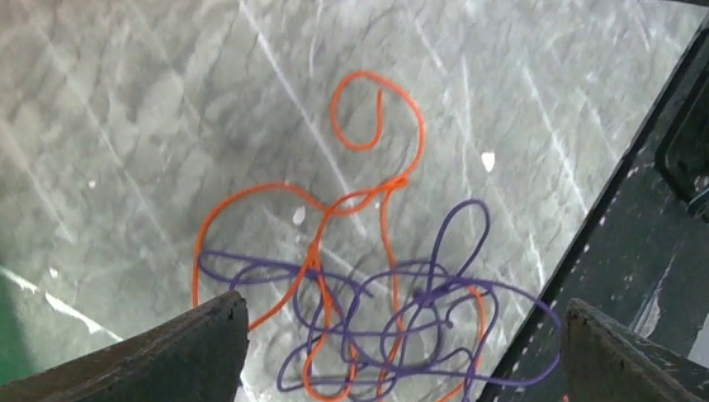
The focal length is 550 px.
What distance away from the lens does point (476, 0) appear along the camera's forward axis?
0.29m

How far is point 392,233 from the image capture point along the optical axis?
10.57 inches

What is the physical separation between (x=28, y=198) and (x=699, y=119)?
1.211 ft

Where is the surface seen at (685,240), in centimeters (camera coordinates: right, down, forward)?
(21.8, 2.5, 33.4)

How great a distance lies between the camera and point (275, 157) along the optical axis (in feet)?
0.83

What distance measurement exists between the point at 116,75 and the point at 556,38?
0.748ft

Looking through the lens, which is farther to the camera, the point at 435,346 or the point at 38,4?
the point at 435,346

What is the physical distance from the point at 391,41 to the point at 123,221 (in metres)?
0.15

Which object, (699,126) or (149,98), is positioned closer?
(149,98)

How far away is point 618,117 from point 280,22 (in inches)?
8.19

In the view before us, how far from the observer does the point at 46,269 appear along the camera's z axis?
220 millimetres

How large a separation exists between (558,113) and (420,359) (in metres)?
0.16

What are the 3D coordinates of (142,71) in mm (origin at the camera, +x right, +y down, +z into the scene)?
(-84, -51, 237)

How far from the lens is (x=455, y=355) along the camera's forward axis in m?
0.28

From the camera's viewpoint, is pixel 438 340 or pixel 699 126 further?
pixel 699 126

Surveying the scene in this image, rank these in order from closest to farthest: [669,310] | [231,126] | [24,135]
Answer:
1. [24,135]
2. [231,126]
3. [669,310]

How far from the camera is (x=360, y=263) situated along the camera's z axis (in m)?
0.26

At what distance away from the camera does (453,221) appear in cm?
28.1

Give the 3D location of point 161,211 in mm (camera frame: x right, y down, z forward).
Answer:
(-77, 5, 235)

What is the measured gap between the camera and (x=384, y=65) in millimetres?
273

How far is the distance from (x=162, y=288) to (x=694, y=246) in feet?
1.05

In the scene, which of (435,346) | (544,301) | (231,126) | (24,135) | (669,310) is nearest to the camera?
(24,135)

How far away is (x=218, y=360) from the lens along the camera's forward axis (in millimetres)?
131
